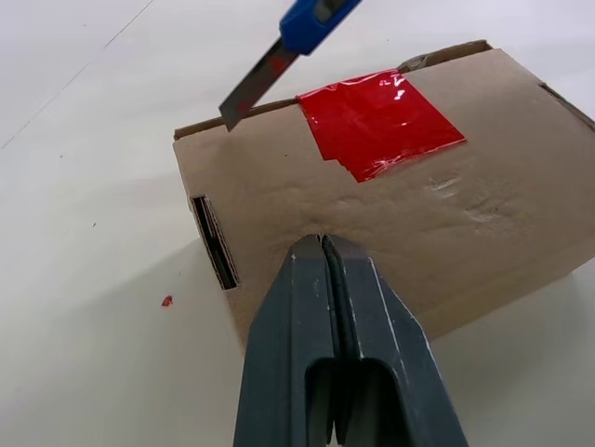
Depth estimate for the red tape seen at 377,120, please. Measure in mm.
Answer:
130 millimeters
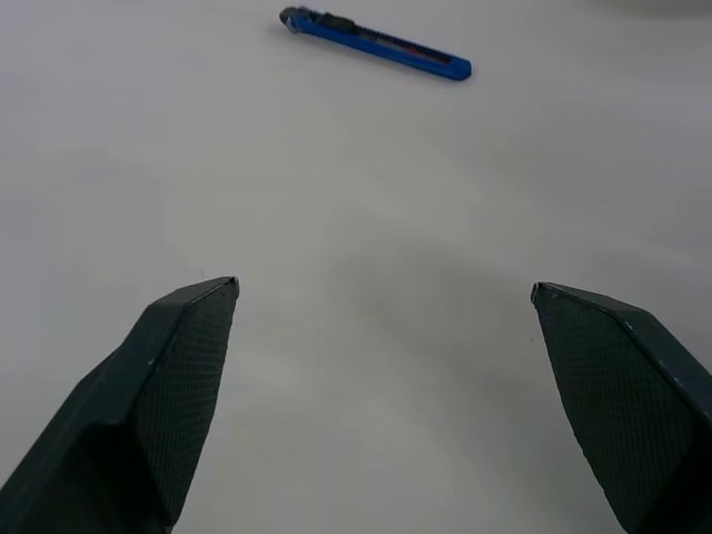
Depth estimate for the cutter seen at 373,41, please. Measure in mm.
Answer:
270 millimeters
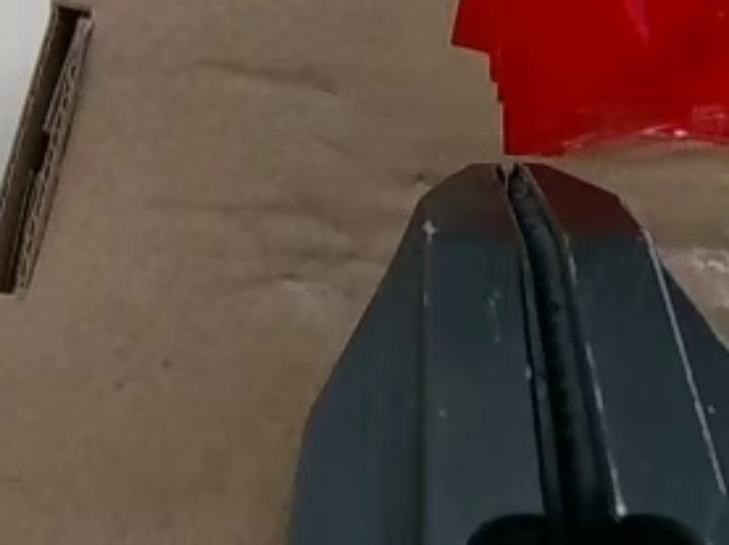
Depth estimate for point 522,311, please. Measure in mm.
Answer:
68 millimeters
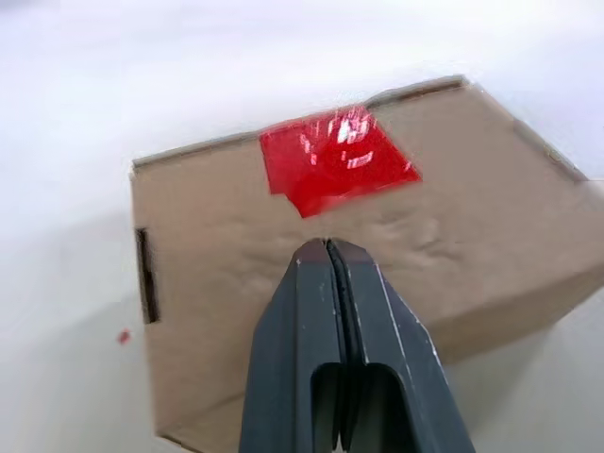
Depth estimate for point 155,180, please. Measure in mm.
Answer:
127 millimeters
